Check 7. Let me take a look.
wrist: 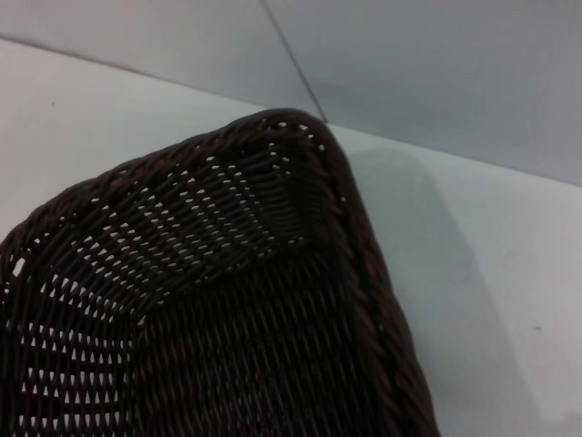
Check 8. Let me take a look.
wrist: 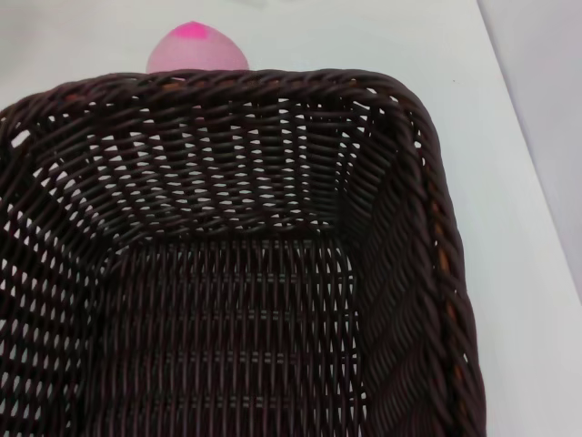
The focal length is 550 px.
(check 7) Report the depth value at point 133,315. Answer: 348 mm.
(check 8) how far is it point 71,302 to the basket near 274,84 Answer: They're about 170 mm apart.
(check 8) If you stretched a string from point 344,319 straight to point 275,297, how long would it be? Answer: It comes to 44 mm.
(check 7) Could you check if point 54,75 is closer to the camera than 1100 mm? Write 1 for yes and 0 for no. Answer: 1
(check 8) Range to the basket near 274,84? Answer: I'd estimate 260 mm.
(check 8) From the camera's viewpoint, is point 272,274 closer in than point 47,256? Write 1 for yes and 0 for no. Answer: 0
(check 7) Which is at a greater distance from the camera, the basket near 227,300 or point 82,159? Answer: Point 82,159 is further.
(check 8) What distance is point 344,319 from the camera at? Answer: 332 mm.
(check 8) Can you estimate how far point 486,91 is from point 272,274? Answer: Roughly 254 mm.
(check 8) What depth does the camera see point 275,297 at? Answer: 337 mm, roughly.
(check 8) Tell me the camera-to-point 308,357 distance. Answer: 321 mm or so.
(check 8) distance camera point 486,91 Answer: Approximately 464 mm.
